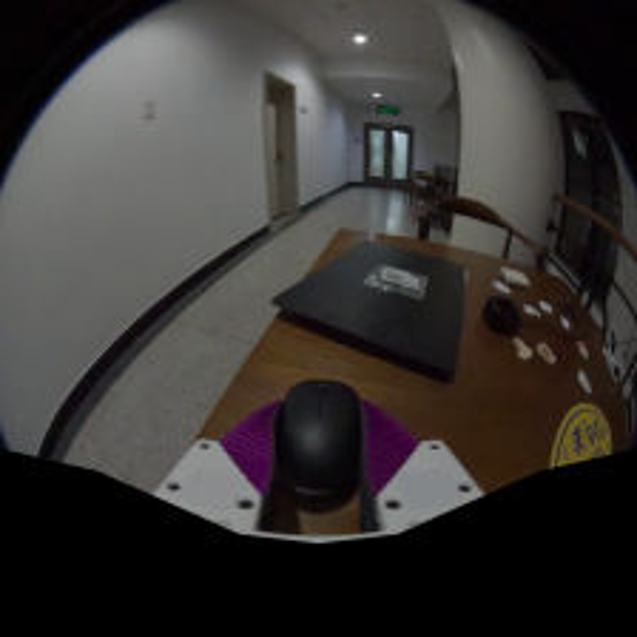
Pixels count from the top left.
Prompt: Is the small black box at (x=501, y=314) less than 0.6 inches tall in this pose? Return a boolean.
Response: False

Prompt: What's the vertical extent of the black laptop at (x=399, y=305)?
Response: Approximately 0.7 inches.

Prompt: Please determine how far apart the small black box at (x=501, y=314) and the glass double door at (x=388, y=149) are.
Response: Approximately 277.9 inches.

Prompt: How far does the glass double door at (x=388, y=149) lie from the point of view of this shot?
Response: Approximately 212.9 inches.

